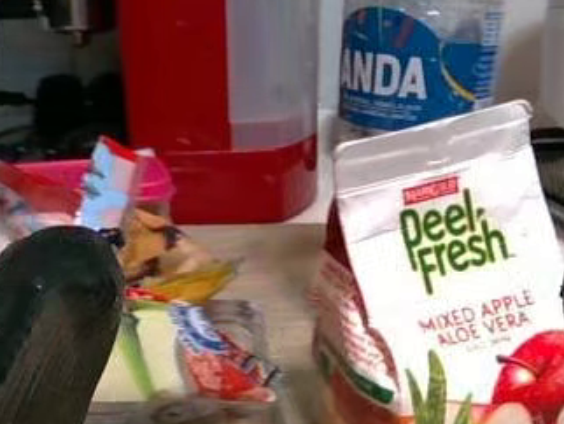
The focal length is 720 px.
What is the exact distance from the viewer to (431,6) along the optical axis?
0.249 metres

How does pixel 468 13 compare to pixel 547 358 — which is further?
pixel 468 13

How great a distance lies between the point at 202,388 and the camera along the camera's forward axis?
7.40 inches

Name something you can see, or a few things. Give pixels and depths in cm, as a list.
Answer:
- Peel Fresh juice carton (451, 310): 20.4 cm

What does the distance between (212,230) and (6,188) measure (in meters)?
0.210

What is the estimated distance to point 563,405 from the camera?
0.204 m

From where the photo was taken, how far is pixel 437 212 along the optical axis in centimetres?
20.6

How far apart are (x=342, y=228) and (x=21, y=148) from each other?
1.174 feet

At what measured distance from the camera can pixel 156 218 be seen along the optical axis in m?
0.266

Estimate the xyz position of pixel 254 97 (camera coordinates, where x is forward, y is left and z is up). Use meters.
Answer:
(0.450, 0.017, 0.073)

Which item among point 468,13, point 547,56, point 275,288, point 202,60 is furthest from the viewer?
point 547,56

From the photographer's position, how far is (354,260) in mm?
200

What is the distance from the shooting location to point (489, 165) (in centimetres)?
20.8

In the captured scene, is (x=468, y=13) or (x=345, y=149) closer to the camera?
(x=345, y=149)

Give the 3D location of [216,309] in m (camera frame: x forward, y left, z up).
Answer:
(0.267, 0.024, -0.036)

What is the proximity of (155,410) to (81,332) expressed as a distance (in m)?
0.108

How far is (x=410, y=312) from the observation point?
20.1cm

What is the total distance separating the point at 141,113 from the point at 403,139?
0.886 ft
